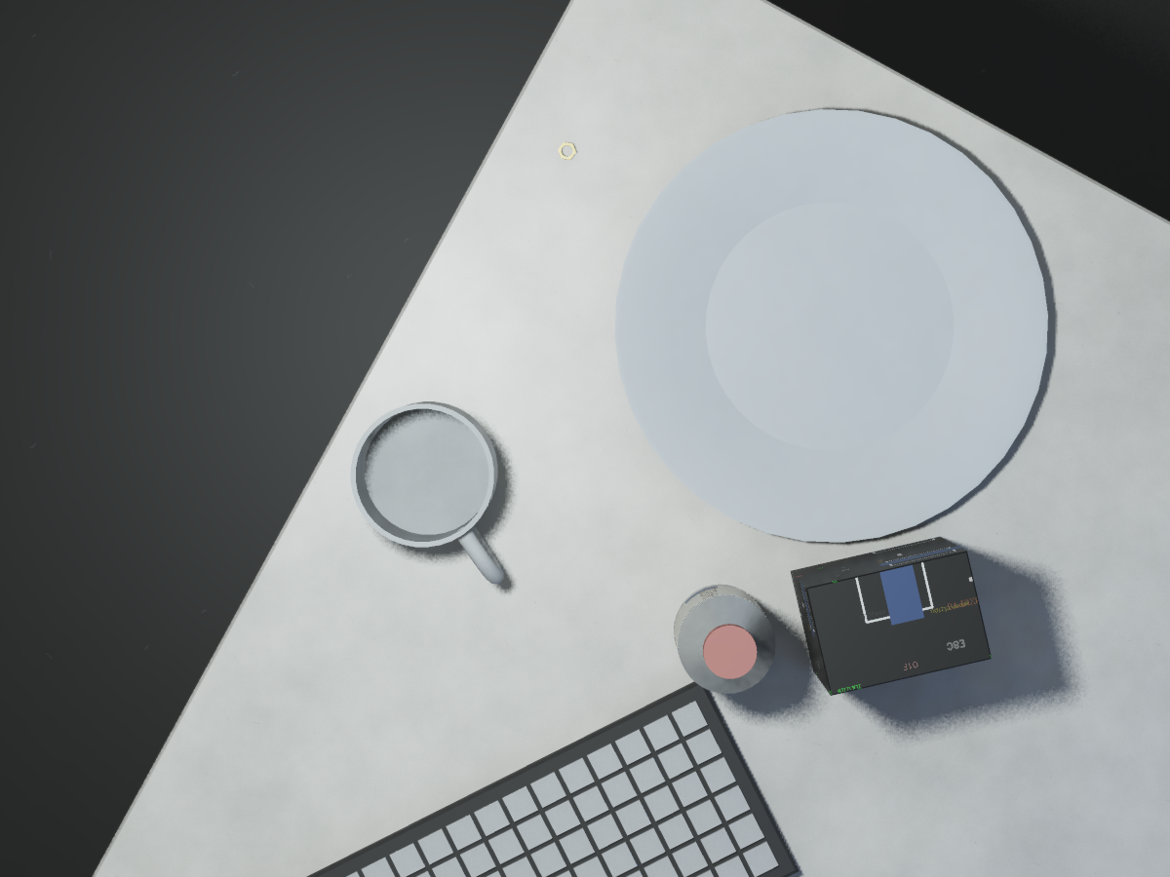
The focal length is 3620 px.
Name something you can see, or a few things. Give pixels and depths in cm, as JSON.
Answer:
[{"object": "mug", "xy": [428, 479], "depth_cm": 218.2}, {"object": "box", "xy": [890, 615], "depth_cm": 202.9}]

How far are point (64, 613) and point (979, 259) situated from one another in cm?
96.7

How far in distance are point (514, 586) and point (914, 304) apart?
0.968ft

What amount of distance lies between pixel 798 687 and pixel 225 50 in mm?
893

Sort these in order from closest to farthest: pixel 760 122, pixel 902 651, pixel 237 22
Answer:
pixel 902 651 → pixel 760 122 → pixel 237 22

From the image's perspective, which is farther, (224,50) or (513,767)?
(224,50)

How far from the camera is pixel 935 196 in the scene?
7.119 ft

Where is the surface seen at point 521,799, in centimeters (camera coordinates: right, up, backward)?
(-3.8, -21.7, -217.3)

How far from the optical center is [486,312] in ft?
7.163

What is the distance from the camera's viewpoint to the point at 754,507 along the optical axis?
2170 mm

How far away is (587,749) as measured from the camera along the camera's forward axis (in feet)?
7.138

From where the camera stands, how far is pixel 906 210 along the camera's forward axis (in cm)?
217.5

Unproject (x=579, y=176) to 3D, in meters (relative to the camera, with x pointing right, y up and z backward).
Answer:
(-0.003, 0.158, -2.181)

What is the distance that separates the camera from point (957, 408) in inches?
85.64

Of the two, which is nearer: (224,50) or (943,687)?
(943,687)

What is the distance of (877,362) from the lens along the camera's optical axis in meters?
2.180

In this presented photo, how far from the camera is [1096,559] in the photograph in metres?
2.187

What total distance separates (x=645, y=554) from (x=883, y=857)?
0.233 meters
